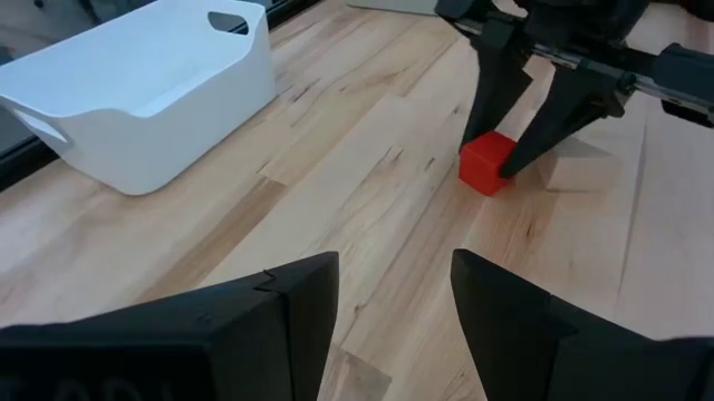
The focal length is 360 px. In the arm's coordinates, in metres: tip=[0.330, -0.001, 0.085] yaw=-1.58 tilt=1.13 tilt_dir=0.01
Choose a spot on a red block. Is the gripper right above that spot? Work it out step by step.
Red block: pixel (486, 150)
Going straight down, the gripper lands at: (390, 380)
Offset right in the picture ≈ 0.073 m
Offset up in the picture ≈ 0.136 m
Picture right, in the arm's axes = (cos(yaw), sin(yaw)) = (cos(-1.58), sin(-1.58)) = (-0.009, -1.000)
Picture up, in the arm's axes = (-sin(yaw), cos(yaw)) = (1.000, -0.009)
Move = offset right × picture right + offset up × picture up = 0.073 × (-0.009, -1.000) + 0.136 × (1.000, -0.009) = (0.135, -0.074) m
Target = tip + move = (0.330, -0.001) + (0.135, -0.074) = (0.465, -0.075) m
Length of the move = √(0.135² + (-0.074)²) = 0.154 m
Lined up (within 0.02 m)? 0.154 ≥ 0.02, so no
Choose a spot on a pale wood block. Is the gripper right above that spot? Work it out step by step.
Pale wood block: pixel (578, 168)
Going straight down, the gripper lands at: (390, 380)
Offset right in the picture ≈ 0.130 m
Offset up in the picture ≈ 0.120 m
Picture right, in the arm's axes = (cos(yaw), sin(yaw)) = (cos(-1.58), sin(-1.58)) = (-0.009, -1.000)
Picture up, in the arm's axes = (-sin(yaw), cos(yaw)) = (1.000, -0.009)
Move = offset right × picture right + offset up × picture up = 0.130 × (-0.009, -1.000) + 0.120 × (1.000, -0.009) = (0.119, -0.131) m
Target = tip + move = (0.330, -0.001) + (0.119, -0.131) = (0.449, -0.132) m
Length of the move = √(0.119² + (-0.131)²) = 0.177 m
Lined up (within 0.02 m)? 0.177 ≥ 0.02, so no
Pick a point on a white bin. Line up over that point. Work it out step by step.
White bin: pixel (132, 95)
Going straight down, the gripper lands at: (390, 380)
Offset right in the picture ≈ -0.250 m
Offset up in the picture ≈ 0.276 m
Picture right, in the arm's axes = (cos(yaw), sin(yaw)) = (cos(-1.58), sin(-1.58)) = (-0.009, -1.000)
Picture up, in the arm's axes = (-sin(yaw), cos(yaw)) = (1.000, -0.009)
Move = offset right × picture right + offset up × picture up = -0.250 × (-0.009, -1.000) + 0.276 × (1.000, -0.009) = (0.278, 0.248) m
Target = tip + move = (0.330, -0.001) + (0.278, 0.248) = (0.608, 0.247) m
Length of the move = √(0.278² + 0.248²) = 0.373 m
Lined up already (within 0.02 m)? 0.373 ≥ 0.02, so no
